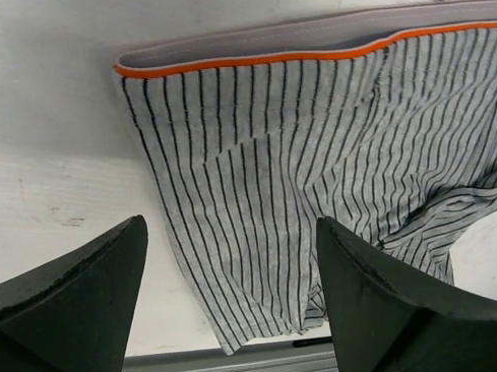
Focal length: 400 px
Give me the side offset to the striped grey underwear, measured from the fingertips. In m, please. Something like 0.085 m right.
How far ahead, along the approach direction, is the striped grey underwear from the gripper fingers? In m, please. Approximately 0.075 m.
